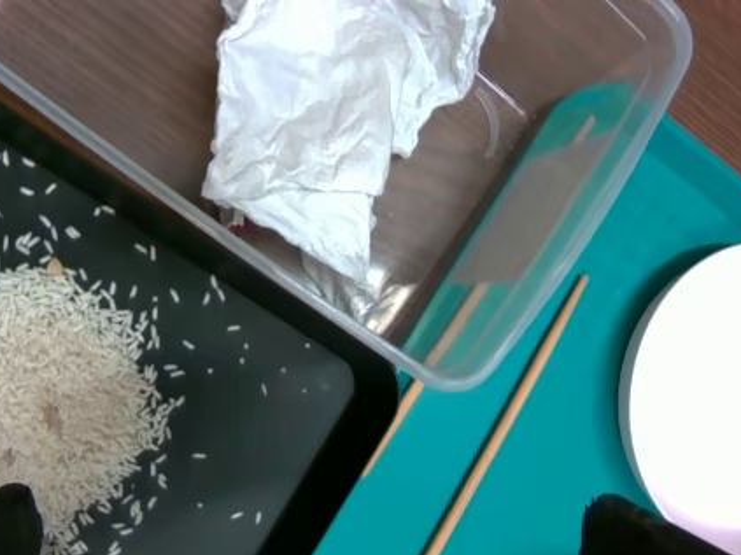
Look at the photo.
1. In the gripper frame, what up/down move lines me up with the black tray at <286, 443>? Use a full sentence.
In gripper coordinates, the vertical correction needed to align with the black tray at <286, 443> is 11.4 cm down.
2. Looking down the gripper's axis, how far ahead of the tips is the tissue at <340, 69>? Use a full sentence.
The along-axis distance from the fingertips to the tissue at <340, 69> works out to 20.2 cm.
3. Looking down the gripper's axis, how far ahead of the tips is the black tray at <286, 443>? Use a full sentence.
The along-axis distance from the fingertips to the black tray at <286, 443> works out to 16.2 cm.
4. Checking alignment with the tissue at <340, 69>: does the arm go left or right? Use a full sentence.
With the gripper as reference, the tissue at <340, 69> sits to the right.
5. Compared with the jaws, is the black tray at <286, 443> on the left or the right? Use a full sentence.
For alignment with the black tray at <286, 443>, the direction of travel is left.
